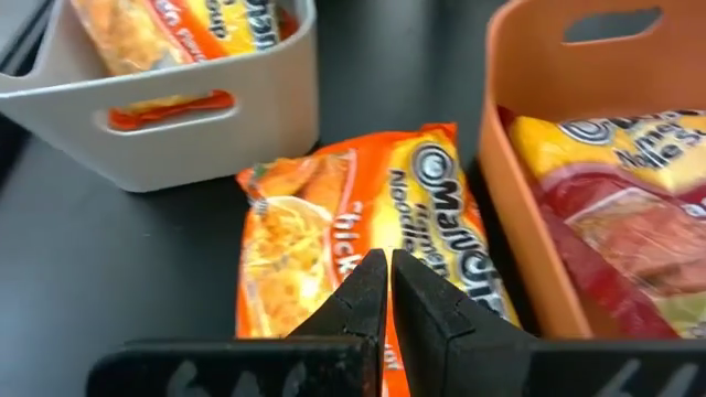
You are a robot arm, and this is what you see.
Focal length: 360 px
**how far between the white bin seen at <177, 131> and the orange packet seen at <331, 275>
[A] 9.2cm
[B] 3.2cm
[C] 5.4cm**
[A] 9.2cm

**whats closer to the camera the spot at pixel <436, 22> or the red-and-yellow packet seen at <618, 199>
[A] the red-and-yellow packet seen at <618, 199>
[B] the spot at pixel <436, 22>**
[A] the red-and-yellow packet seen at <618, 199>

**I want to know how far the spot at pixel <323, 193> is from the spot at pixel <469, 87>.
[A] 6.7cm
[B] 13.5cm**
[B] 13.5cm

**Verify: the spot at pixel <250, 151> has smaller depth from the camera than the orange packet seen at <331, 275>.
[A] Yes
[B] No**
[B] No

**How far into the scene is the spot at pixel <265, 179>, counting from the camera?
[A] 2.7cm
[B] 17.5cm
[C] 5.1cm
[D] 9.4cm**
[B] 17.5cm

